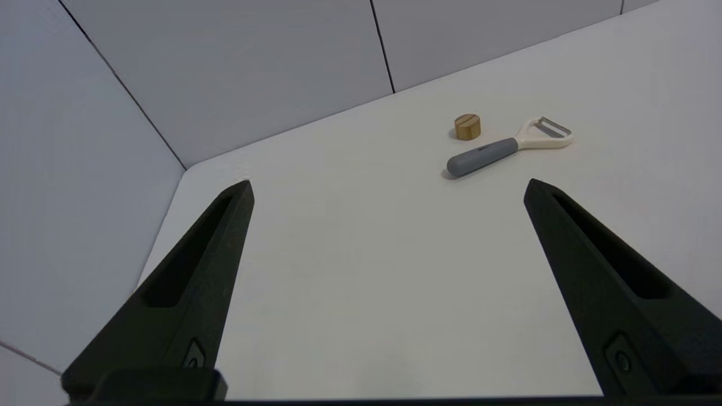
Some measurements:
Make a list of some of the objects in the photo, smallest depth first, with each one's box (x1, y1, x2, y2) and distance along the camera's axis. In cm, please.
1. grey and white peeler: [447, 117, 574, 176], 44.7 cm
2. small wooden cylinder: [455, 114, 482, 140], 46.3 cm

